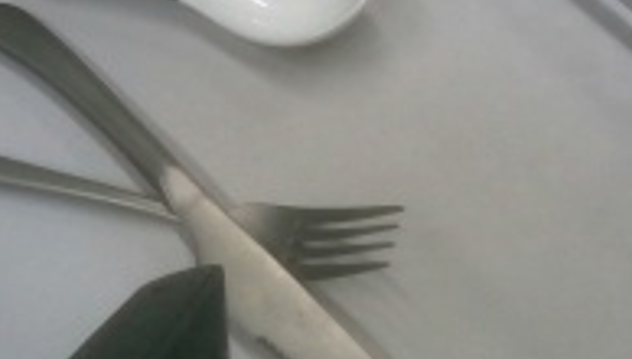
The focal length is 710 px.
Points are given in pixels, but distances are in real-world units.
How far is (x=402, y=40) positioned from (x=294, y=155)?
55 millimetres

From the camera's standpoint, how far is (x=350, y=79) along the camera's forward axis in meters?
0.237

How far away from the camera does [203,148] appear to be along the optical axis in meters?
0.233

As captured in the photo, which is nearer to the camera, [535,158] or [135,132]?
[535,158]

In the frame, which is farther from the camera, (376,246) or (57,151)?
(57,151)

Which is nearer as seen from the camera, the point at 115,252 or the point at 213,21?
the point at 115,252

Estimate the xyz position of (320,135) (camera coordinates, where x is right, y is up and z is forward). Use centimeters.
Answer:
(0.2, 1.3, 22.9)

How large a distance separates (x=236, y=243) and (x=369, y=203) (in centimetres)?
4.1

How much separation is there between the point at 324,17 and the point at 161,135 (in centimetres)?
6.4

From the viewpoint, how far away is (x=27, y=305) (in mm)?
215

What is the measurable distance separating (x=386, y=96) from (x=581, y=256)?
80 millimetres

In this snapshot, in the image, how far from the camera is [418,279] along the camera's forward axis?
0.659 ft

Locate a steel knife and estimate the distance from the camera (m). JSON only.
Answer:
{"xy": [258, 311], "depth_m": 0.194}

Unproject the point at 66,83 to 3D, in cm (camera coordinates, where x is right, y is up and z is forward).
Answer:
(-8.1, 3.1, 24.9)

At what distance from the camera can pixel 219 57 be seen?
0.817 ft

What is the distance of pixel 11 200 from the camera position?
0.233m

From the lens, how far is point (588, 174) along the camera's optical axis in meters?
0.209

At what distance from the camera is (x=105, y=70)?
0.831 ft
